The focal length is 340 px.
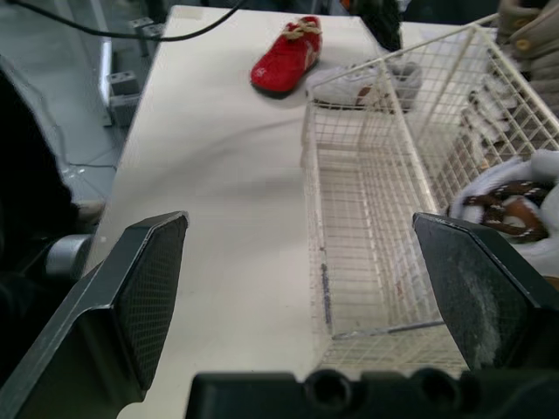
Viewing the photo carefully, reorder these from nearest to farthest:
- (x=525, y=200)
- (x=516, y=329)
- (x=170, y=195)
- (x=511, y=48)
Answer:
1. (x=516, y=329)
2. (x=525, y=200)
3. (x=511, y=48)
4. (x=170, y=195)

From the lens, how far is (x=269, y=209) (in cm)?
35.9

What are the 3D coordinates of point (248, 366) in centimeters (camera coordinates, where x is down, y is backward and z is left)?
(12.4, -26.1, 2.3)

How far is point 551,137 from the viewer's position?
206 mm

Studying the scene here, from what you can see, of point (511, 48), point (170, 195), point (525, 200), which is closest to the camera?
point (525, 200)

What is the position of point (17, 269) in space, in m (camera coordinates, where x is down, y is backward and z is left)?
(0.059, -0.319, 0.247)

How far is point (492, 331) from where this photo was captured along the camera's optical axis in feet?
0.219

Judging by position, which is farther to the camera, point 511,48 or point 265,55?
point 265,55

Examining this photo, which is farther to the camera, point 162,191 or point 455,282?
point 162,191

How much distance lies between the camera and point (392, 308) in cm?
29.0

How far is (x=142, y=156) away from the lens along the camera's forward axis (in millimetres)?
403

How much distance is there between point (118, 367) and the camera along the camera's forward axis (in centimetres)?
6.3

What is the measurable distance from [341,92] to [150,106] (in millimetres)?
263

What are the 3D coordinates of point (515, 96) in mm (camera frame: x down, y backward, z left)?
(-82, -247, -177)

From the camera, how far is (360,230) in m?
0.344

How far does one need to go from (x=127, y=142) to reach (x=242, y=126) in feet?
0.471

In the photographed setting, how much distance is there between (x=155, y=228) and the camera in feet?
0.251

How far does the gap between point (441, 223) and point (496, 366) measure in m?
0.035

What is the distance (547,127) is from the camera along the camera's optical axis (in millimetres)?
225

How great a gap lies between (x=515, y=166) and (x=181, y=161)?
1.082 feet

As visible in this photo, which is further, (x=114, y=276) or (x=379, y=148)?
(x=379, y=148)

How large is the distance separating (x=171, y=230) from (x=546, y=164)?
17.0 cm
